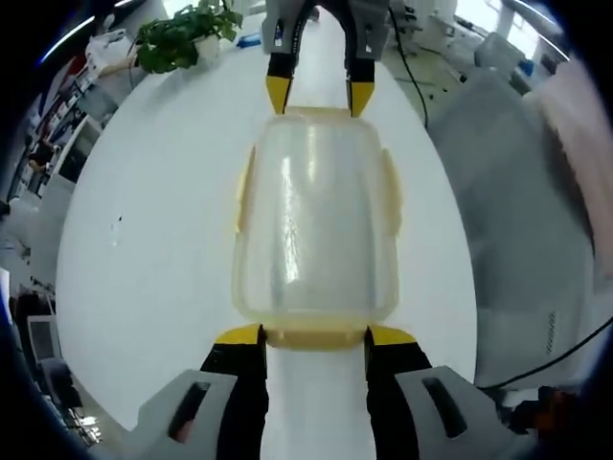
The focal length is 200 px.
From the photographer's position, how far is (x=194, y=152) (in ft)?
0.97

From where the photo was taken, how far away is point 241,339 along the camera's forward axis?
8.6cm

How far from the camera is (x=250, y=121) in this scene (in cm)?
31.0

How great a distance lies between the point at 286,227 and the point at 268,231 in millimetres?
16

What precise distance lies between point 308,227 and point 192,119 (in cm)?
39.0

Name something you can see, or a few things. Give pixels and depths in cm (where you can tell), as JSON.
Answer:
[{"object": "potted plant", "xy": [188, 34]}, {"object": "container", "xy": [315, 216], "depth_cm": 17.2}, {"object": "white table", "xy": [154, 259], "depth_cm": 23.7}]

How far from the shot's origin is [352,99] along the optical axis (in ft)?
0.50

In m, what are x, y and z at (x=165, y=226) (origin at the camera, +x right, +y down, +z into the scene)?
(-0.227, -0.005, 0.253)

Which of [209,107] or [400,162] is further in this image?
[209,107]

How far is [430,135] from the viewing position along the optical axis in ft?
0.94

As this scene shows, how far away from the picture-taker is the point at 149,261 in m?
0.24

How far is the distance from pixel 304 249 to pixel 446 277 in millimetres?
182

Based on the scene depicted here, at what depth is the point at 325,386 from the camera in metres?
0.17

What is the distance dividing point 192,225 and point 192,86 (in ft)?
1.55

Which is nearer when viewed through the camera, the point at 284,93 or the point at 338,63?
the point at 284,93

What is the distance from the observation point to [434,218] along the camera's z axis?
0.23m

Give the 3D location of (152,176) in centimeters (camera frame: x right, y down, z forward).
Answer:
(-30.9, -10.2, 29.2)

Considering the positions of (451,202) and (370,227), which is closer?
(370,227)
